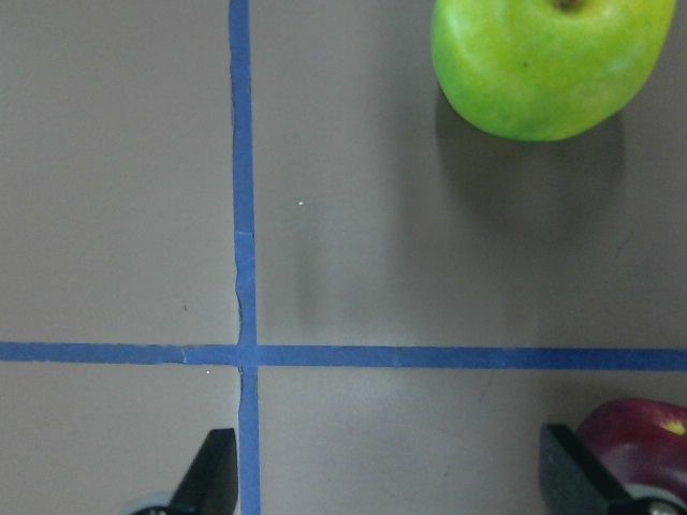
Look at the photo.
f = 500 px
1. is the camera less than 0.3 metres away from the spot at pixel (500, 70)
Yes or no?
Yes
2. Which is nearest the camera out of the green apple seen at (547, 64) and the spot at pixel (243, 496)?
green apple seen at (547, 64)
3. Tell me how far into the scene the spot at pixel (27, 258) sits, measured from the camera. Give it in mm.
250
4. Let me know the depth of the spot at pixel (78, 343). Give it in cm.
25.0
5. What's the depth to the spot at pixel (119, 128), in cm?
24.1
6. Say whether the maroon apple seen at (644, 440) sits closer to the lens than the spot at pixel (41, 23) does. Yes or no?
Yes
